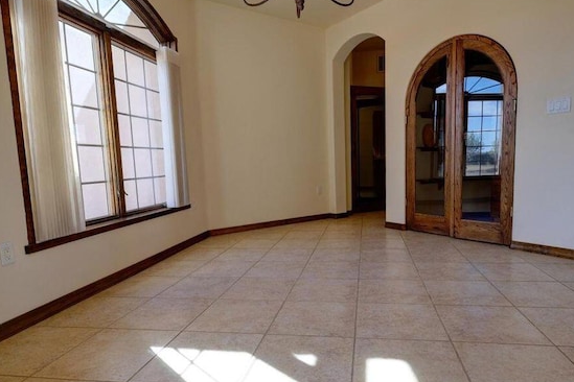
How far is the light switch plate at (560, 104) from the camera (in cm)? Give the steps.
Opposite edges: (546, 106), (571, 104)
Actual span ≈ 22.3 cm
Apparent span = √((571 − 546)² + (106 − 104)²) = 25 px
Focal length ≈ 360 px
Depth = focal length × actual span / apparent span = 360 × 22.3 / 25 = 321.1 cm
